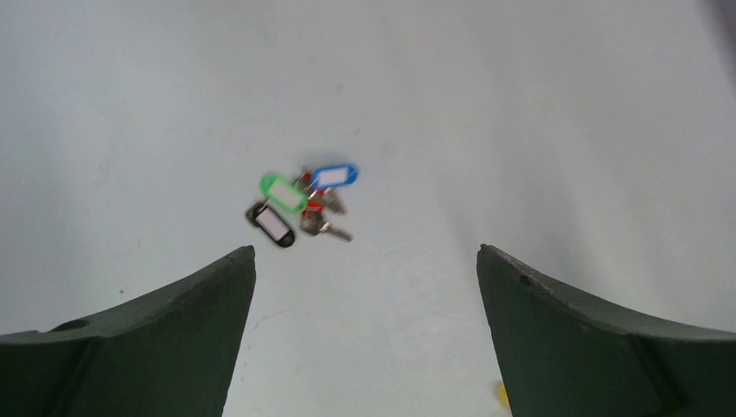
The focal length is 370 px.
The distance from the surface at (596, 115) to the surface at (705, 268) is 0.250 metres.
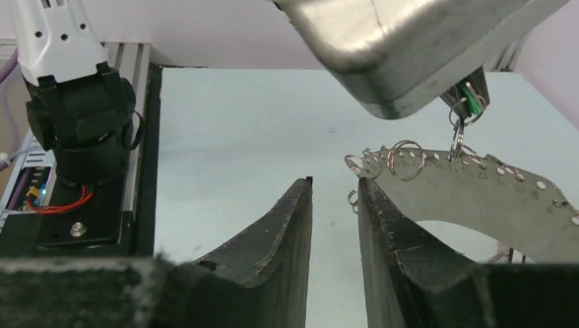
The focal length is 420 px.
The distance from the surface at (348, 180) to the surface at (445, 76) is 0.499 metres.
